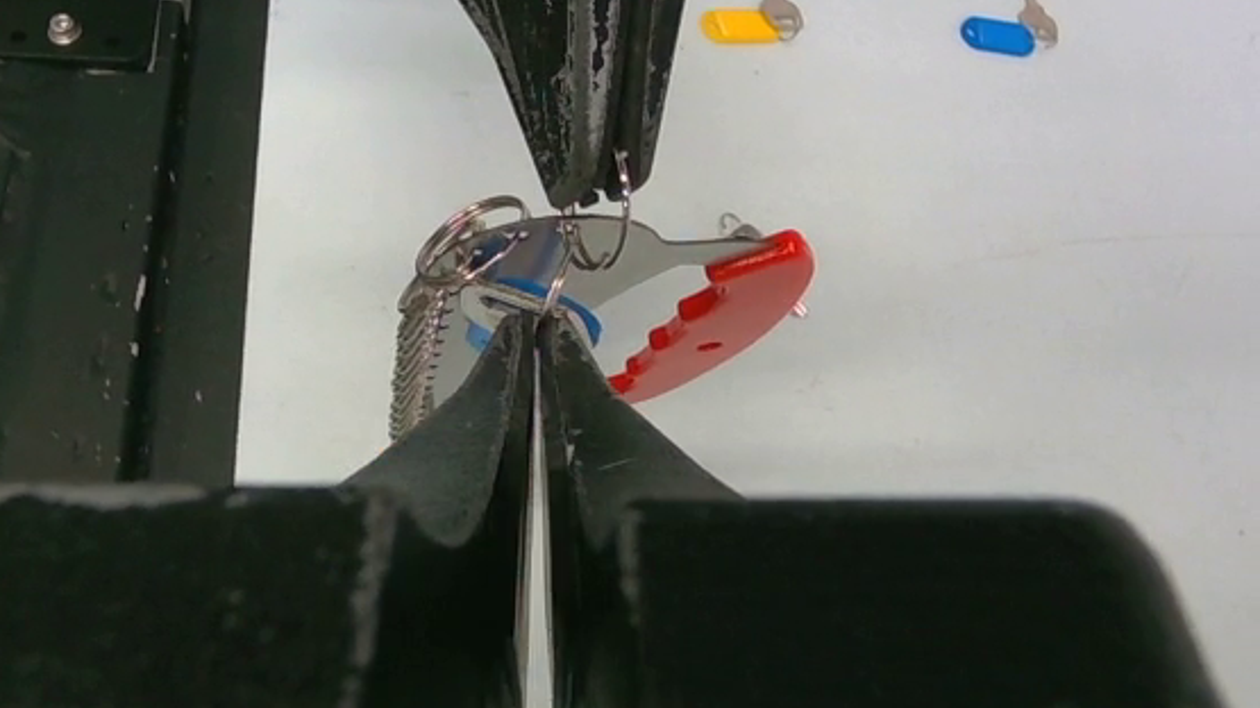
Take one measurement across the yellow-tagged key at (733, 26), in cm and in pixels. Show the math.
Actual size ≈ 4.1 cm
Opposite edges: (702, 26), (773, 26)
Apparent size = 773 − 702 = 71 px
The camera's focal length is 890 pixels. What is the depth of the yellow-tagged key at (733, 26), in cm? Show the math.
Depth = focal length × actual size / apparent size = 890 × 4.1 / 71 = 51.4 cm
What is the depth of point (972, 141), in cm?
49.1
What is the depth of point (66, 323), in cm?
35.4
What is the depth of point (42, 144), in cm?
38.3
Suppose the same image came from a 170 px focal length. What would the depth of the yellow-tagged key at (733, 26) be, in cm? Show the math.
Depth = focal length × actual size / apparent size = 170 × 4.1 / 71 = 9.8 cm
